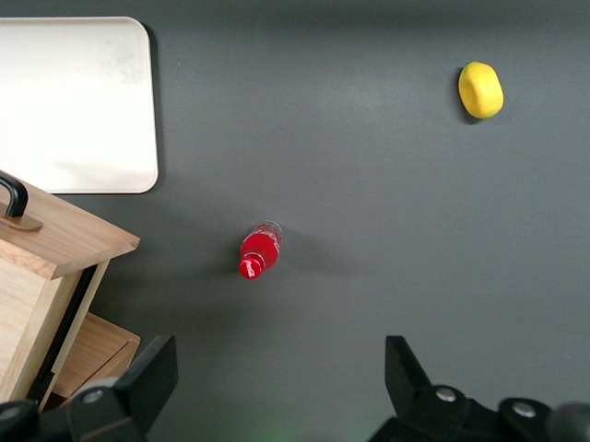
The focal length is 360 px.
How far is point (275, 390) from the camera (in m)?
0.646
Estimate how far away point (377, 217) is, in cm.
59.2
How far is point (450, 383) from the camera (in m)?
0.640
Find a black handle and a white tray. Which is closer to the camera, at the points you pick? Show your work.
Black handle: at (19, 195), depth ≈ 32.3 cm
White tray: at (78, 129), depth ≈ 57.7 cm
Comparison: 32.3 < 57.7
Closer: black handle
